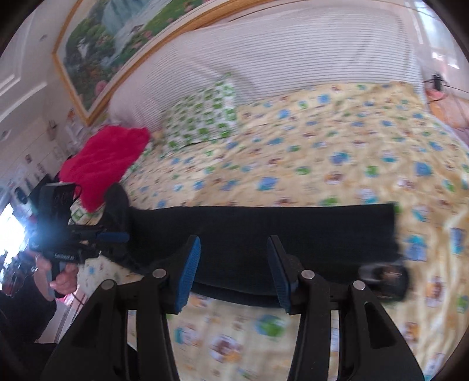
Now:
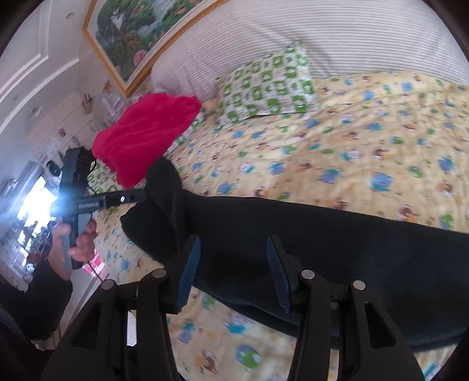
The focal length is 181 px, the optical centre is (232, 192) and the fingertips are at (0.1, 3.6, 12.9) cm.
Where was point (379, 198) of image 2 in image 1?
[262, 195]
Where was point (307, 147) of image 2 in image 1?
[222, 166]
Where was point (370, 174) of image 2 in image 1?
[259, 179]
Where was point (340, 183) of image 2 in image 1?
[235, 189]
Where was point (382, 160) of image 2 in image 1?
[274, 167]
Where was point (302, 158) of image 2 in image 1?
[215, 175]
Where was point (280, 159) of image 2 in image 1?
[202, 178]
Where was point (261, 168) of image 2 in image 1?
[188, 186]
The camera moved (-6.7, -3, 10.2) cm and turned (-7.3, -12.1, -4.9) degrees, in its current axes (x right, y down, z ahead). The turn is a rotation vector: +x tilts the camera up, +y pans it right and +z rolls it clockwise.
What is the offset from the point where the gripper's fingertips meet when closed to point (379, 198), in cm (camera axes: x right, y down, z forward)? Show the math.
In image 1: (262, 195)
Lens distortion: too large to triangulate
Depth ≈ 15.9 cm
Right of the camera ≈ 17.1 cm
Down from the camera ≈ 0.6 cm
From the fingertips = (right, down, depth) - fingertips = (17.1, 0.6, 15.9) - (0.1, 3.6, 12.9) = (17.0, -3.0, 3.0) cm
Would the fingertips close on that exact spot? no
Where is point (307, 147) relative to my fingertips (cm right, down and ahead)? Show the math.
In image 1: (222, 166)
Lens distortion: too large to triangulate
Depth ≈ 31.4 cm
Right of the camera ≈ 14.1 cm
Down from the camera ≈ -8.6 cm
From the fingertips = (right, down, depth) - fingertips = (14.1, -8.6, 31.4) - (0.1, 3.6, 12.9) = (14.0, -12.2, 18.5) cm
Would the fingertips close on that exact spot? no
